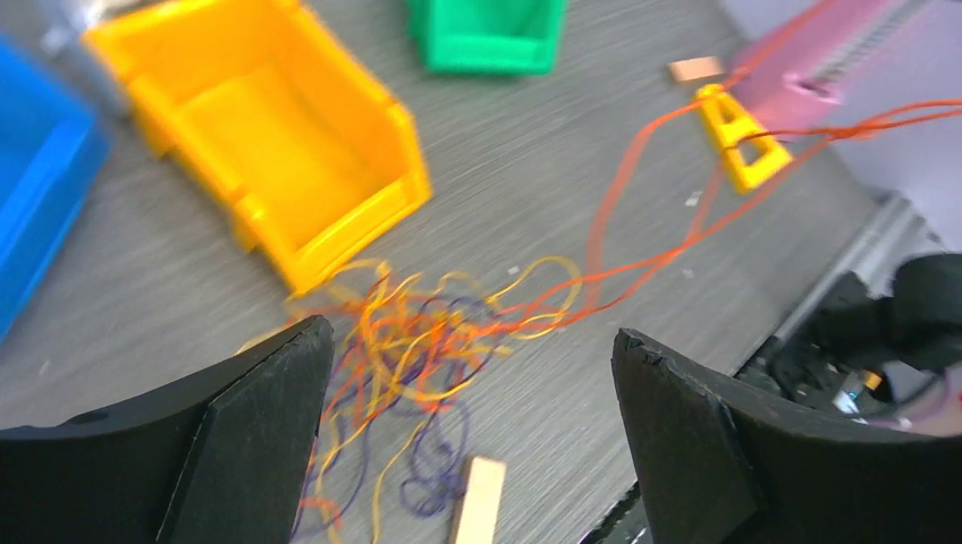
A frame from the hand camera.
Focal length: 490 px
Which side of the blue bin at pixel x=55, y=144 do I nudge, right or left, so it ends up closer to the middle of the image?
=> left
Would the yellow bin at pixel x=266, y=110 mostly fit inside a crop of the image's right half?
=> no
